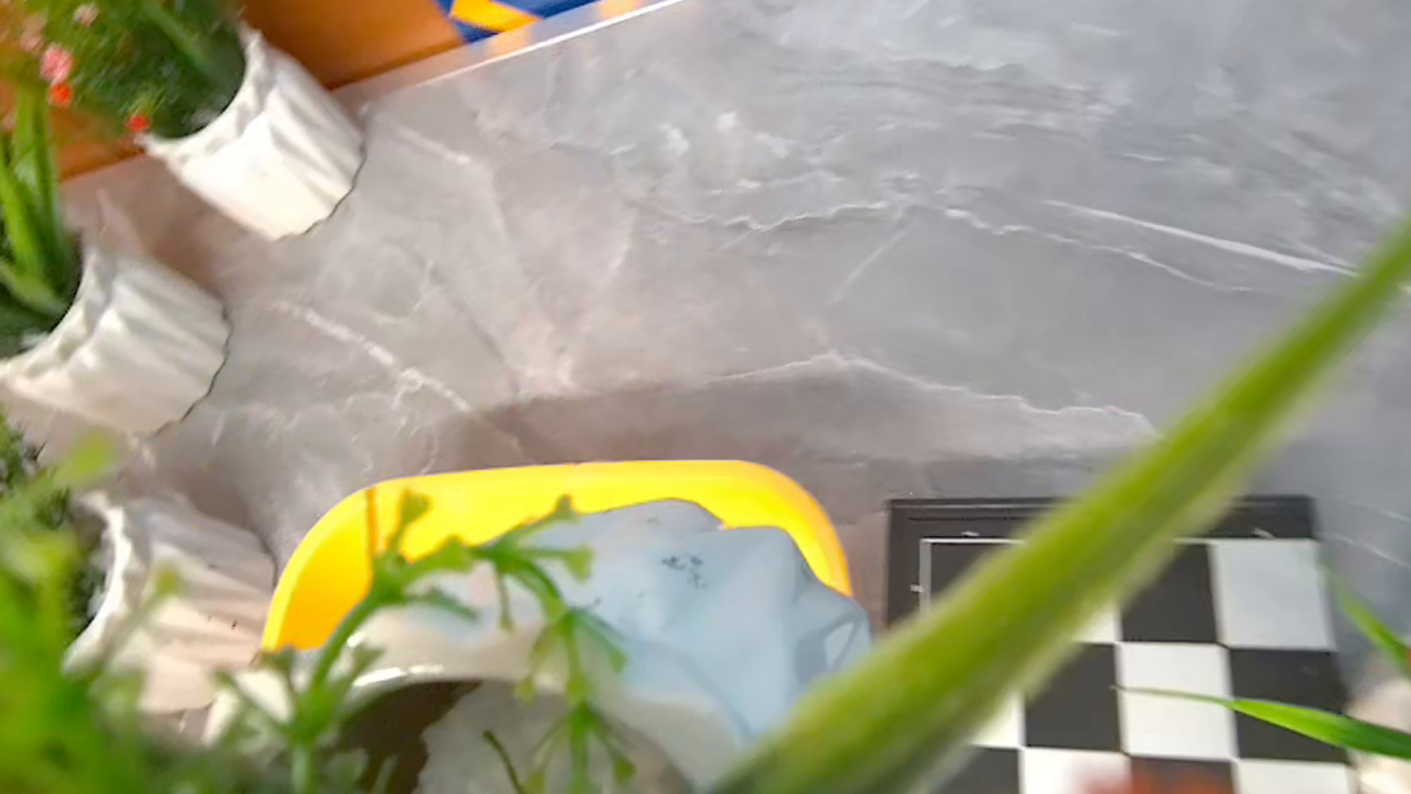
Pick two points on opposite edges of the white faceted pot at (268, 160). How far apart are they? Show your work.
Real size ~ 8.9 cm
Edge pixels: (210, 202), (319, 84)
Size in the image = sqrt((319 - 210)**2 + (202 - 84)**2) = 161 px
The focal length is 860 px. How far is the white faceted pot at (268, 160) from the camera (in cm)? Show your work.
Distance from the camera = focal length * real size / size in the image = 860 * 8.9 / 161 = 47.5 cm
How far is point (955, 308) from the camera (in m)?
0.421
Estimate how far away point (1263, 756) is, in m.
0.293
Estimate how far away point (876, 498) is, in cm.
39.6
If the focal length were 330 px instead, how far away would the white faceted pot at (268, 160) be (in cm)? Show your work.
Distance from the camera = focal length * real size / size in the image = 330 * 8.9 / 161 = 18.2 cm
